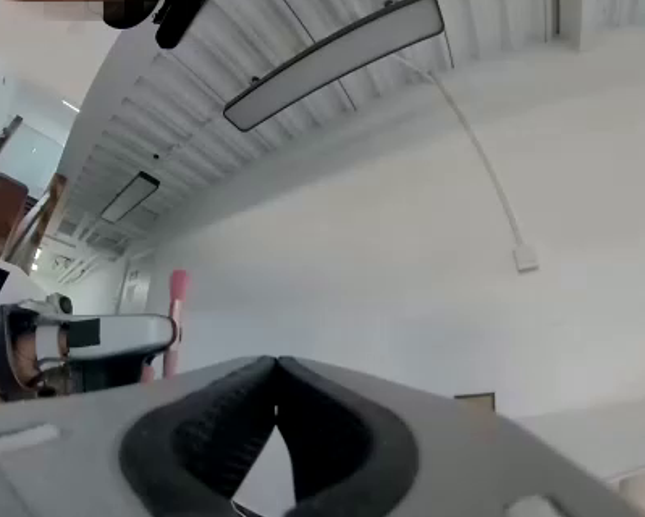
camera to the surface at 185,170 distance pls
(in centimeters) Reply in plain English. Relative to the camera, the surface at 185,170 sits at a depth of 197.5 centimeters.
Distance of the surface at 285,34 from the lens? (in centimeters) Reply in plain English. The surface at 285,34 has a depth from the camera of 103.0 centimeters.
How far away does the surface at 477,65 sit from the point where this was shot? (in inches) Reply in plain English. The z-distance from the camera to the surface at 477,65 is 45.6 inches.
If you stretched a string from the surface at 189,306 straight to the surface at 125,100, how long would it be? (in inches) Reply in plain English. The actual distance between the surface at 189,306 and the surface at 125,100 is close to 65.6 inches.
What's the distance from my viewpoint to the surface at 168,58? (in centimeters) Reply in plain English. In this image, the depth of the surface at 168,58 is roughly 101.3 centimeters.
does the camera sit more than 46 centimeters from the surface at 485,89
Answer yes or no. yes
